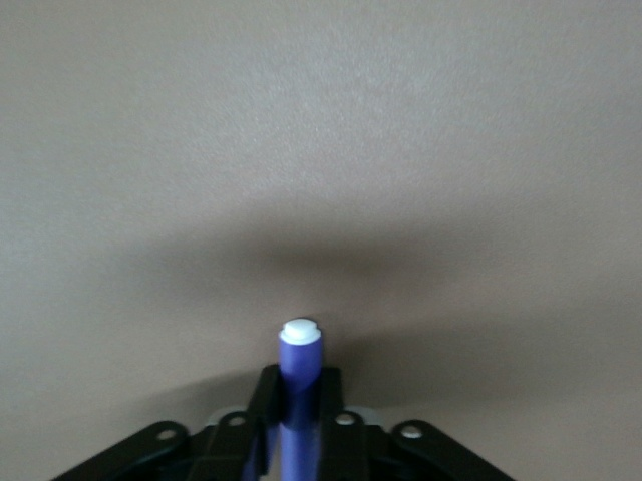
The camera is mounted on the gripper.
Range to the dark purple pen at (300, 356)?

14.2 cm

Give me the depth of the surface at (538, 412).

15.3 cm

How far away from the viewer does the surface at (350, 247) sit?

14.0 cm

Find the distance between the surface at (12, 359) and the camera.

15.0 cm

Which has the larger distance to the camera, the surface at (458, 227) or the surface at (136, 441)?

the surface at (458, 227)

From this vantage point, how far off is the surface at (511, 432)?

15.5 cm

